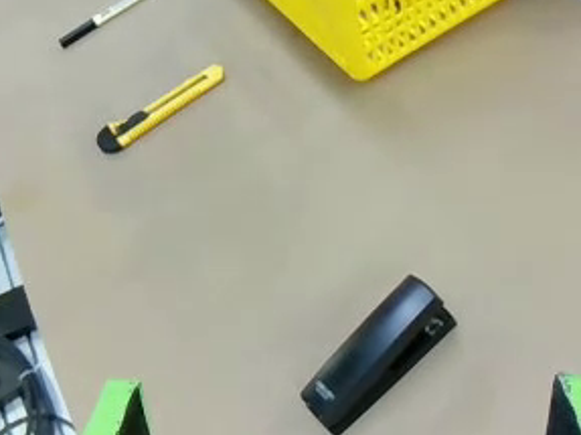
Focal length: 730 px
Input: Need the black stapler's length.
Output: 11.3 cm
Input: Could you estimate how far the black stapler is from the camera?
Output: 47.2 cm
